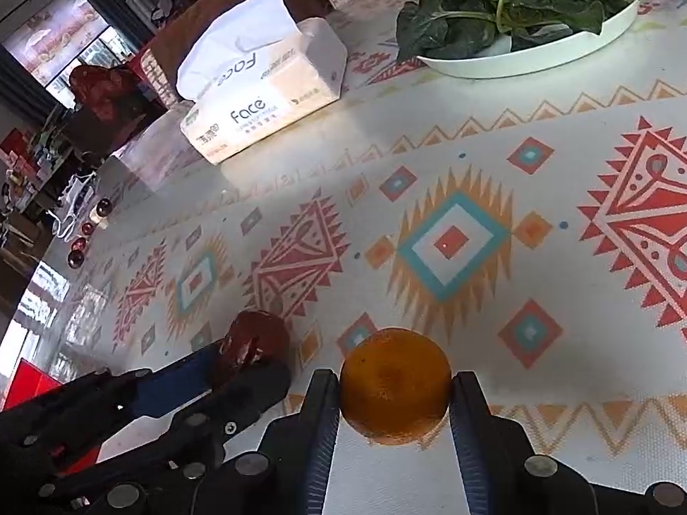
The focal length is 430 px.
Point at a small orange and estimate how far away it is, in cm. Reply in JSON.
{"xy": [395, 385], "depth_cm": 11.0}
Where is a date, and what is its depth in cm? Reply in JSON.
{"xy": [256, 337], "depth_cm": 18.0}
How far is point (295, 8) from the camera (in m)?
0.72
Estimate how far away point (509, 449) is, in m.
0.09
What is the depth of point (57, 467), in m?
0.12
